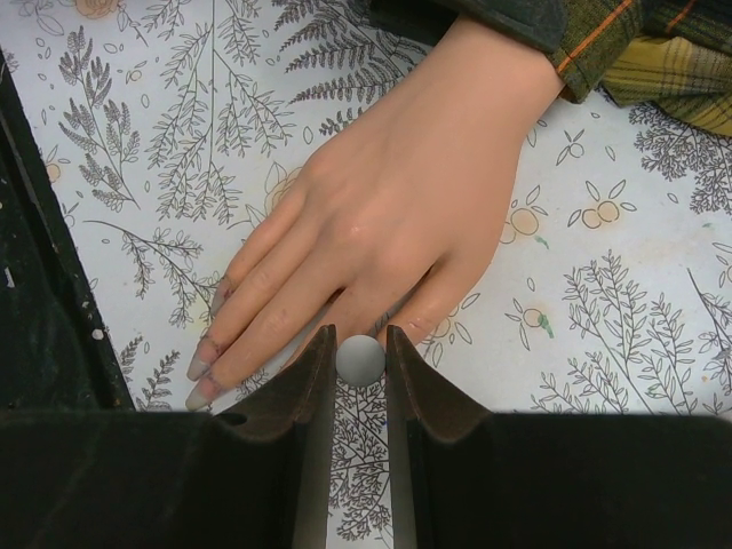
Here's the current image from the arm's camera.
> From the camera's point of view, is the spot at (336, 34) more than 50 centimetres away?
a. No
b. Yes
a
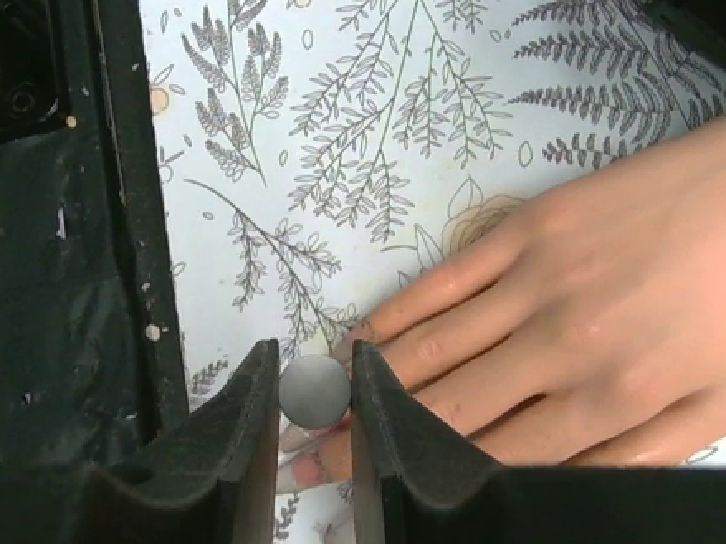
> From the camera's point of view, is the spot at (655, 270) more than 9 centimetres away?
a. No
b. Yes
b
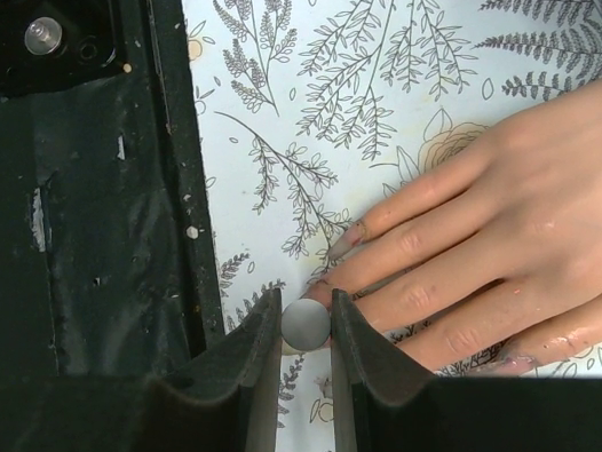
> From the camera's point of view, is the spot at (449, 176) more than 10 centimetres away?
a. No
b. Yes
b
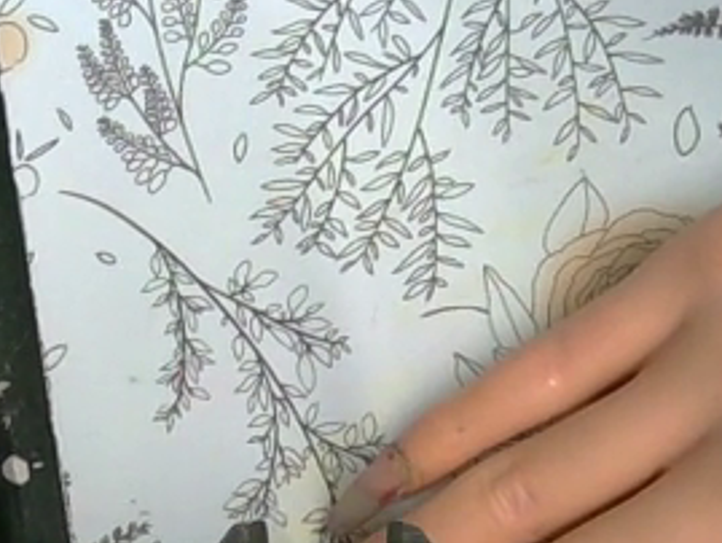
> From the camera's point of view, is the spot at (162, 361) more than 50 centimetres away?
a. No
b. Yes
a
